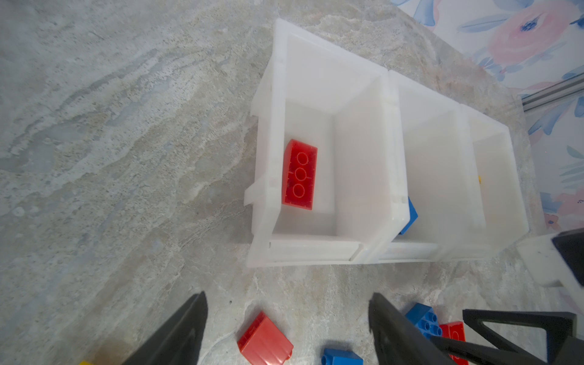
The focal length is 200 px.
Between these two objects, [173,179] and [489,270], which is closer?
[173,179]

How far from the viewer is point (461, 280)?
320 mm

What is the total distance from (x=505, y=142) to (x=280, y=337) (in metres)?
0.386

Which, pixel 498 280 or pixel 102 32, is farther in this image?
pixel 498 280

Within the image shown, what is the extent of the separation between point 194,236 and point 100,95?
13.6 cm

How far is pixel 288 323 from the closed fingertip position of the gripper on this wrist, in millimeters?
131

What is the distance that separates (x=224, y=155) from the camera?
20.5 cm

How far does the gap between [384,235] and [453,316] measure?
0.771 feet

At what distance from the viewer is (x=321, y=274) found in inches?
8.85

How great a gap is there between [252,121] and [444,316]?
0.360 m

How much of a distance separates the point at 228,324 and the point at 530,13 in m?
0.722

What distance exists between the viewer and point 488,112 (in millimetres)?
461

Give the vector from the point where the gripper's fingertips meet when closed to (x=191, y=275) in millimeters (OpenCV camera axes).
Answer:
(-82, 20, 82)

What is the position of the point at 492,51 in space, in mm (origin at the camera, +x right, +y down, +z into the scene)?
(477, -295, 477)

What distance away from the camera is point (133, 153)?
174 millimetres

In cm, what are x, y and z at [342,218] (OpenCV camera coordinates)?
(6.2, 3.4, 23.5)

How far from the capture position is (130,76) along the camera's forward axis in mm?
184

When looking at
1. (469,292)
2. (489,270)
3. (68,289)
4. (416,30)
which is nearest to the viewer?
(68,289)

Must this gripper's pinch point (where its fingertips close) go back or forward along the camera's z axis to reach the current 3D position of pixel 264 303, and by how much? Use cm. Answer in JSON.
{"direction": "forward", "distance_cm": 10.2}

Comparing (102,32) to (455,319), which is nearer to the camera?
(102,32)

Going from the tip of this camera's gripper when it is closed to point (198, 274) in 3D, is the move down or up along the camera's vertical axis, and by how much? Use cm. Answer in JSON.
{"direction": "down", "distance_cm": 2.0}

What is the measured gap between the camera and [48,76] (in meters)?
0.160

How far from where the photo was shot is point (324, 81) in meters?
0.210

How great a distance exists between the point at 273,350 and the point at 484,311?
0.752ft

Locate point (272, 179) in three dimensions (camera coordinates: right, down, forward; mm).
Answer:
(-10, -4, 136)

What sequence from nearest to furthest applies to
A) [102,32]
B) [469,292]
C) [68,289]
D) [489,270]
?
[68,289], [102,32], [469,292], [489,270]

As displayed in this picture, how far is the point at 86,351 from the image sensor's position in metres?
0.142
